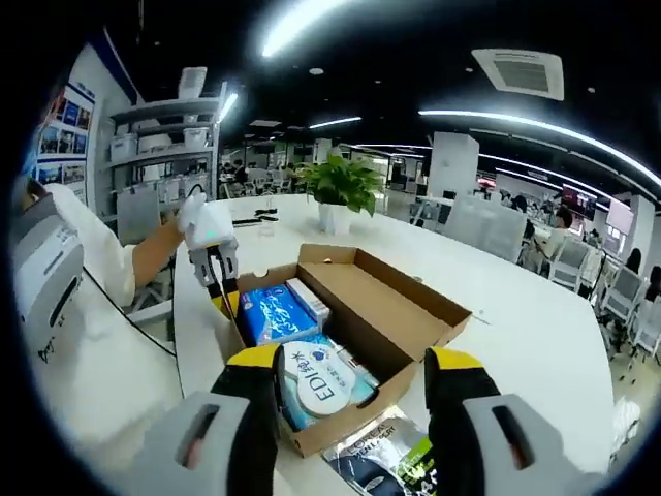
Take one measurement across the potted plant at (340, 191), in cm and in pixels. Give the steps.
Real size ≈ 26.8 cm
Endpoints: (318, 202), (377, 175)
Apparent size = sqrt((377 - 318)^2 + (202 - 175)^2) = 65 px
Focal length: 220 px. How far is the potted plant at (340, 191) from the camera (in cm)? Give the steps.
Distance from the camera = focal length * real size / apparent size = 220 * 26.8 / 65 = 90.7 cm
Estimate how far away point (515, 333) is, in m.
0.38
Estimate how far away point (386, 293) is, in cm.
40.7
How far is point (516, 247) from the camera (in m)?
0.87
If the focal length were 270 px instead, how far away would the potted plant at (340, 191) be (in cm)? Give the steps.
Distance from the camera = focal length * real size / apparent size = 270 * 26.8 / 65 = 111.3 cm
